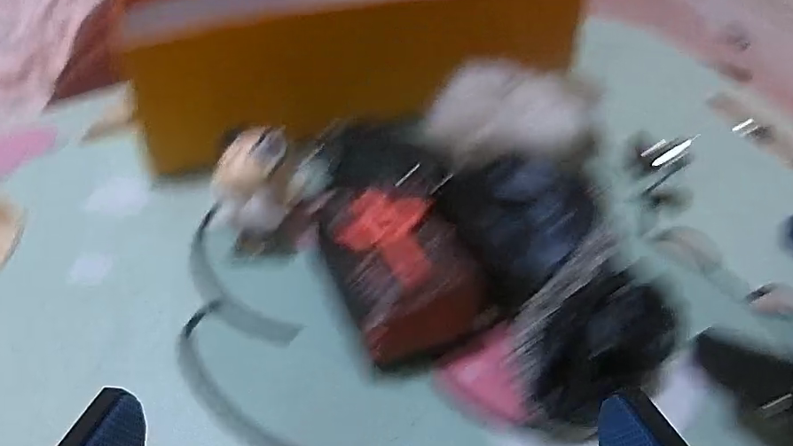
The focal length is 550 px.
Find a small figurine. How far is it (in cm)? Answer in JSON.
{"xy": [255, 178], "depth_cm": 18.0}
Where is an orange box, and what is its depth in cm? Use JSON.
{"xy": [304, 34], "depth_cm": 20.9}
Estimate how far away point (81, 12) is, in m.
0.570
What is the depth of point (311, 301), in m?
0.180
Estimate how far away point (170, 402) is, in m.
0.150
